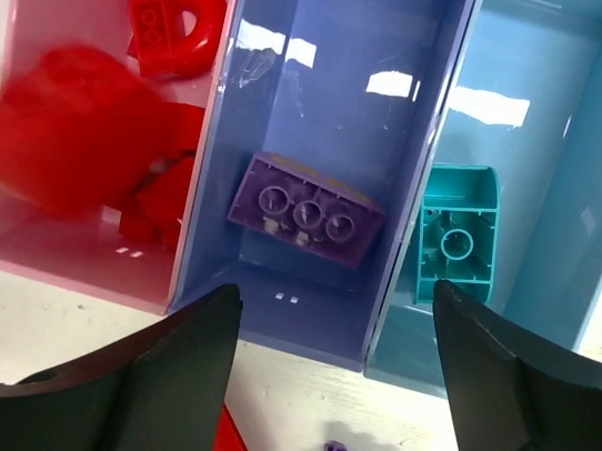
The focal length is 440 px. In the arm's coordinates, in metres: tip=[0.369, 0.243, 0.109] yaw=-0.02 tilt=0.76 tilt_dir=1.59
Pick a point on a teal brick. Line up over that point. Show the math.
Teal brick: at (459, 237)
Spot straight below the gripper: (345, 262)
Error right in the picture ≈ 0.048 m
Error up in the picture ≈ 0.014 m
Picture right, in the arm's axes = (cos(yaw), sin(yaw)) = (cos(-0.02), sin(-0.02)) = (1.000, -0.020)
Picture up, in the arm's axes = (-sin(yaw), cos(yaw)) = (0.020, 1.000)
Move = error right × picture right + error up × picture up = 0.048 × (1.000, -0.020) + 0.014 × (0.020, 1.000) = (0.048, 0.013) m
Goal = tip + move = (0.369, 0.243) + (0.048, 0.013) = (0.417, 0.256) m
Length of the move = √(0.048² + 0.013²) = 0.050 m
Lined up to begin with (within 0.02 m)? 0.050 ≥ 0.02, so no
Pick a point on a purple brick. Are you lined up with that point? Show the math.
Purple brick: at (305, 211)
Spot straight below the gripper: (345, 262)
Error right in the picture ≈ -0.016 m
Error up in the picture ≈ 0.025 m
Picture right, in the arm's axes = (cos(yaw), sin(yaw)) = (cos(-0.02), sin(-0.02)) = (1.000, -0.020)
Picture up, in the arm's axes = (-sin(yaw), cos(yaw)) = (0.020, 1.000)
Move = error right × picture right + error up × picture up = -0.016 × (1.000, -0.020) + 0.025 × (0.020, 1.000) = (-0.015, 0.025) m
Goal = tip + move = (0.369, 0.243) + (-0.015, 0.025) = (0.354, 0.268) m
Length of the move = √((-0.015)² + 0.025²) = 0.029 m
Lined up (within 0.02 m)? 0.029 ≥ 0.02, so no
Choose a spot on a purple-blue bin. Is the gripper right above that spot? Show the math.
Purple-blue bin: at (328, 98)
Spot straight below the gripper: (345, 262)
Error right in the picture ≈ -0.009 m
Error up in the picture ≈ 0.078 m
Picture right, in the arm's axes = (cos(yaw), sin(yaw)) = (cos(-0.02), sin(-0.02)) = (1.000, -0.020)
Picture up, in the arm's axes = (-sin(yaw), cos(yaw)) = (0.020, 1.000)
Move = error right × picture right + error up × picture up = -0.009 × (1.000, -0.020) + 0.078 × (0.020, 1.000) = (-0.007, 0.078) m
Goal = tip + move = (0.369, 0.243) + (-0.007, 0.078) = (0.362, 0.321) m
Length of the move = √((-0.007)² + 0.078²) = 0.078 m
Lined up (within 0.02 m)? 0.078 ≥ 0.02, so no
